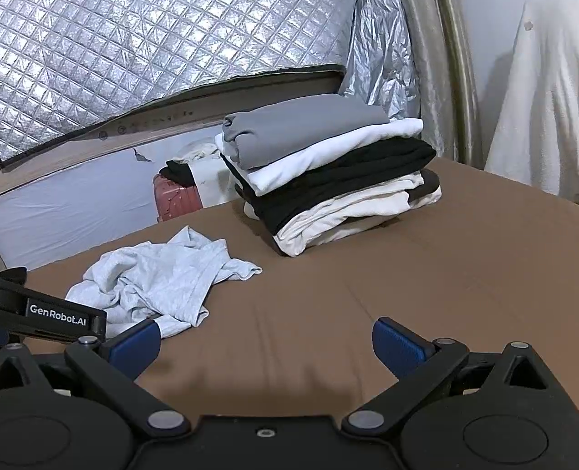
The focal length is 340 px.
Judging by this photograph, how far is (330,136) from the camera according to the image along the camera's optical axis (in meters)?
0.481

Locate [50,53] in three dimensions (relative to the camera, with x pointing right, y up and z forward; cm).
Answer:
(-71.7, 57.7, 74.7)

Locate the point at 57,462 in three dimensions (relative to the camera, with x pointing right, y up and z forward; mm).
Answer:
(-36, -36, 35)

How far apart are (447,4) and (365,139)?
99.9 centimetres

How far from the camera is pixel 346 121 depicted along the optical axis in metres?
0.481

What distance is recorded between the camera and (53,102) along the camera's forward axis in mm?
812

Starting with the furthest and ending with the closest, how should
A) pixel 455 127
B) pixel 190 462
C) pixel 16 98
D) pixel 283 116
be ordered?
1. pixel 455 127
2. pixel 16 98
3. pixel 283 116
4. pixel 190 462

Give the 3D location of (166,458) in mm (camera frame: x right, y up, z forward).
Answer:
(-19, -36, 44)

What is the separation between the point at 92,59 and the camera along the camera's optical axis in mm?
807

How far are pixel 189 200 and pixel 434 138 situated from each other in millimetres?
890

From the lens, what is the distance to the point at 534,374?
0.226ft

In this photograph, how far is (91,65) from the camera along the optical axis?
81.1 cm

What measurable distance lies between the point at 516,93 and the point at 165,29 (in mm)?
1029

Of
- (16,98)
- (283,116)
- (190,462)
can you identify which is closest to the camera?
(190,462)

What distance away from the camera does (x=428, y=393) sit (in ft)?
0.213

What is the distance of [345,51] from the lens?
102.9cm

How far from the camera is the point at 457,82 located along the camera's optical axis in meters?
1.072

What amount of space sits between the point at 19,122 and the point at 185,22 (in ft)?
2.028

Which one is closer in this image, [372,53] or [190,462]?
[190,462]

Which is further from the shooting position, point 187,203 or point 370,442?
point 187,203

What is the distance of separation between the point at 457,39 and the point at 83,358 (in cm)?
138.2

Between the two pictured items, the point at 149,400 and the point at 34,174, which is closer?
the point at 149,400

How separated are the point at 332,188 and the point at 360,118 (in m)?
0.118
